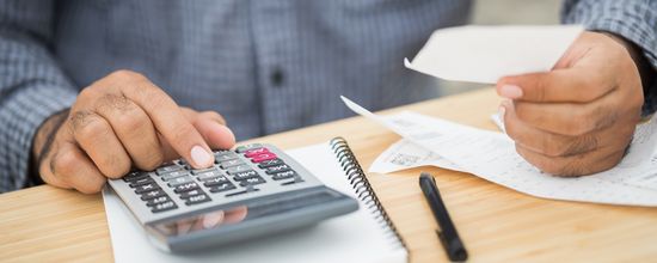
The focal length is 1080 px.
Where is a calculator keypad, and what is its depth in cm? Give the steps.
Position in the image: (212, 179)
Opposite edges: (133, 189), (288, 165)
Span in the image = sqrt((288 - 133)^2 + (189 - 165)^2) = 157 px
True span: about 11.4 cm
Depth = focal length * true span / span in the image = 1080 * 11.4 / 157 = 78.4 cm
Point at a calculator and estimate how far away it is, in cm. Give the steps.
Position in the image: (228, 199)
Opposite edges: (126, 203), (352, 199)
Span in the image = sqrt((352 - 126)^2 + (203 - 199)^2) = 226 px
True span: about 15.5 cm
Depth = focal length * true span / span in the image = 1080 * 15.5 / 226 = 74.1 cm
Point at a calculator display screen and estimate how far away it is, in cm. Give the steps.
Position in the image: (243, 212)
Opposite edges: (149, 226), (338, 195)
Span in the image = sqrt((338 - 149)^2 + (226 - 195)^2) = 192 px
True span: about 12.6 cm
Depth = focal length * true span / span in the image = 1080 * 12.6 / 192 = 70.9 cm
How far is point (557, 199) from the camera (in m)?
0.79
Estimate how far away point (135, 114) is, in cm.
83.6
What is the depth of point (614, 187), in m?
0.80
